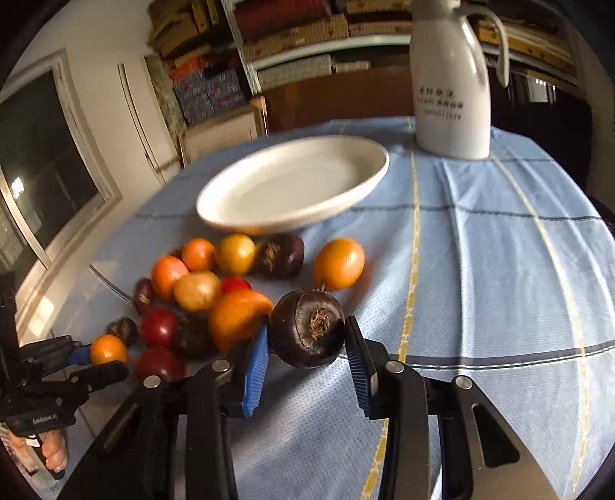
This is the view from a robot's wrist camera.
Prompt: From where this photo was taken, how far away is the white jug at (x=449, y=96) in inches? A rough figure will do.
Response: 9

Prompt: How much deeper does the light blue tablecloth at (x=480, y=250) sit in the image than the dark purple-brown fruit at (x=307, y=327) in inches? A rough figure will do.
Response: 2

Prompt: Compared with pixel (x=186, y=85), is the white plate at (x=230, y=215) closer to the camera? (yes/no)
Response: yes

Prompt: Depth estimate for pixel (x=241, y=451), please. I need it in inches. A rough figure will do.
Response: 4

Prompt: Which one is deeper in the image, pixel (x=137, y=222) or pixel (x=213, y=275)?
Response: pixel (x=137, y=222)

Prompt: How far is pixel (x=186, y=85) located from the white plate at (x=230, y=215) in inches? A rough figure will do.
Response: 60

